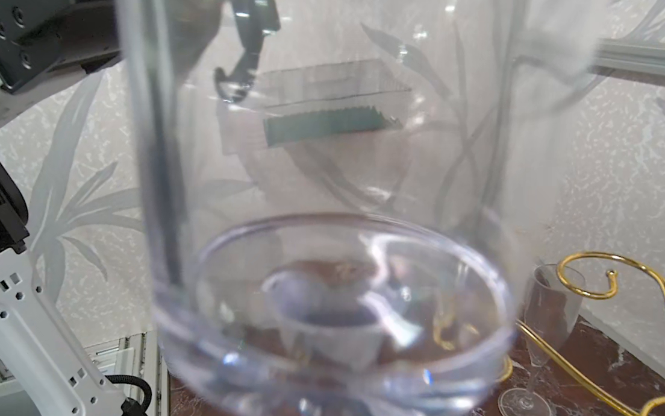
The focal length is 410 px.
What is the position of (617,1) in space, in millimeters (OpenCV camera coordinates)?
(407, -271, 648)

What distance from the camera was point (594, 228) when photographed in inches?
28.54

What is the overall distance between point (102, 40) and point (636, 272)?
0.773m

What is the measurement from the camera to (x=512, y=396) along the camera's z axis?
0.579 metres

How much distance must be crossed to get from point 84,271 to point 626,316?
91.6 centimetres

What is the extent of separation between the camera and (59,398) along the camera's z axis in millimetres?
348

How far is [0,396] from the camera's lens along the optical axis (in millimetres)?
618

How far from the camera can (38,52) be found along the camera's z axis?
0.172 meters

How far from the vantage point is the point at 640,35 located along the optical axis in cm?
62.2

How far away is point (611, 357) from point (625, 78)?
1.288 feet

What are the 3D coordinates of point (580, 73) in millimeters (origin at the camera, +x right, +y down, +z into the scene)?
(392, -193, 700)

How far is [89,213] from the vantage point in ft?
2.093

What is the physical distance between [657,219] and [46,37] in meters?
0.753

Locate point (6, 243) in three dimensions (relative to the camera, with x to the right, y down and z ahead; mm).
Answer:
(-273, 29, 324)

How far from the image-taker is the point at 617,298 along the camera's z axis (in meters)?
0.697

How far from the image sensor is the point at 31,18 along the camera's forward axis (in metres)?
0.162
